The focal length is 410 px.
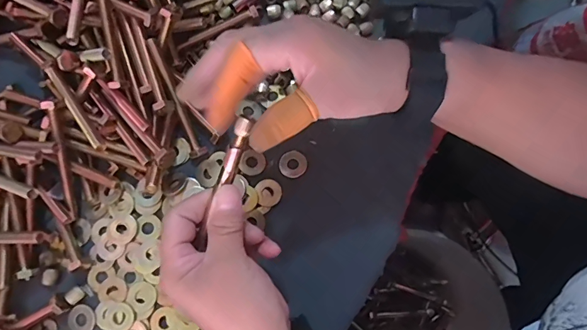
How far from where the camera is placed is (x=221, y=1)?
39.9cm

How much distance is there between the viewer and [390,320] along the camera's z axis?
691mm

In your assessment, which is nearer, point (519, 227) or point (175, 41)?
point (175, 41)

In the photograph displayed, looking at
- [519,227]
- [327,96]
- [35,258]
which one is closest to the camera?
[327,96]

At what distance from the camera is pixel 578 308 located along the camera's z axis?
0.28 meters

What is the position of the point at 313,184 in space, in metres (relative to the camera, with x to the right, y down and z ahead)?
(0.018, 0.017, 0.360)

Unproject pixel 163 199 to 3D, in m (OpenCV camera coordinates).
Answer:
(-0.115, 0.030, 0.359)

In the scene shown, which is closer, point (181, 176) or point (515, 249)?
point (181, 176)

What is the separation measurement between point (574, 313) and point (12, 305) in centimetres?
44.2

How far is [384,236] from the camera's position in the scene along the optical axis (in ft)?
1.16

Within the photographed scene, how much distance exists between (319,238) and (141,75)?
8.21 inches

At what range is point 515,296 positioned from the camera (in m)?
0.52

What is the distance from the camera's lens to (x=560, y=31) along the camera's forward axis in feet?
1.53

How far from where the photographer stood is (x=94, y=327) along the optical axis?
33.8 cm

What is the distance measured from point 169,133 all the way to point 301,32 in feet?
0.56

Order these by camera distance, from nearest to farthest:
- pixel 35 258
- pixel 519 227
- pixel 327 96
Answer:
pixel 327 96, pixel 35 258, pixel 519 227

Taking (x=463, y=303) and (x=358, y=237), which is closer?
(x=358, y=237)

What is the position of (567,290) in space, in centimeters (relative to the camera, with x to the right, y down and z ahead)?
(20.9, 9.6, 31.0)

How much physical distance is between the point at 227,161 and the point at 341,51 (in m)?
0.10

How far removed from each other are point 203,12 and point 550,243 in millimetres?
447

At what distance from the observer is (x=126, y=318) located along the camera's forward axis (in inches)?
13.15

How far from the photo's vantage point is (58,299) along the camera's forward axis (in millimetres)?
333

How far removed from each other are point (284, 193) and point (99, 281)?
0.579ft
